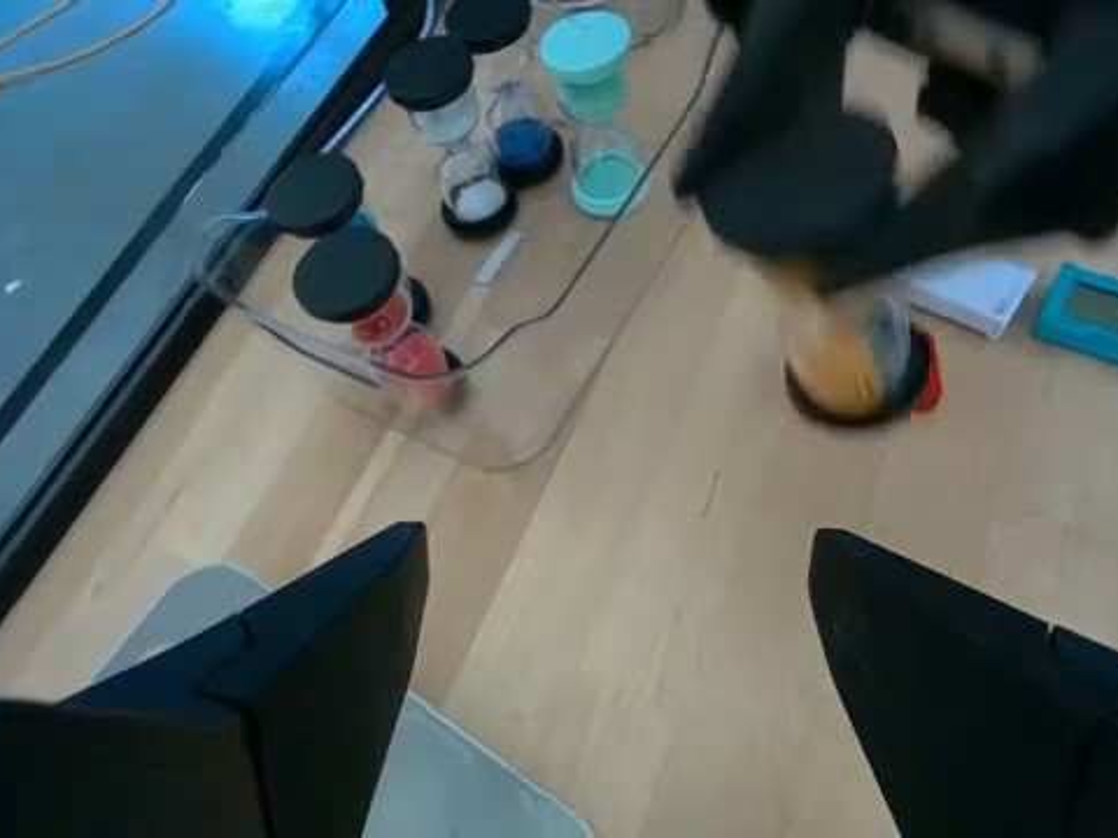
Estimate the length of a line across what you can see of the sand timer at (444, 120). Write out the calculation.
Real span: about 10.9 cm
Opposite edges: (419, 43), (483, 235)
Span in pixels = sqrt((483 - 419)^2 + (235 - 43)^2) = 202 px
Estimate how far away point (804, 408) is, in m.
0.354
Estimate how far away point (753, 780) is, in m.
0.288
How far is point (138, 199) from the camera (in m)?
1.912
